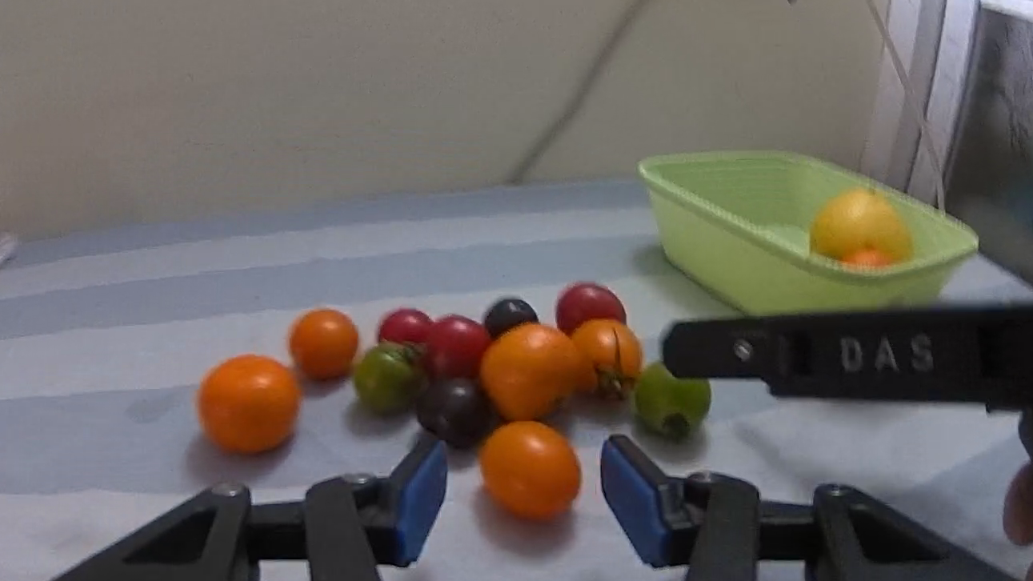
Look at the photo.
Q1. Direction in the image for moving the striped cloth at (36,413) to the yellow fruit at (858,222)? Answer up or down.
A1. up

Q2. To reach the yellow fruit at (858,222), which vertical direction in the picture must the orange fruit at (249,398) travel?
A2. up

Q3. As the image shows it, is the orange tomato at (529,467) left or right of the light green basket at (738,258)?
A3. left

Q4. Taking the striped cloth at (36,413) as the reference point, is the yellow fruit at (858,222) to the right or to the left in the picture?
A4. right

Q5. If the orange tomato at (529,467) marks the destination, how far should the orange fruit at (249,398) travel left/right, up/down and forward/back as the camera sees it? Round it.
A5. right by 9 centimetres, down by 2 centimetres and back by 2 centimetres

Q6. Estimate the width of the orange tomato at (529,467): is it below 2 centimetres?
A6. no

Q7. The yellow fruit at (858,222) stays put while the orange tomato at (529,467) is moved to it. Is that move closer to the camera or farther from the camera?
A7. farther

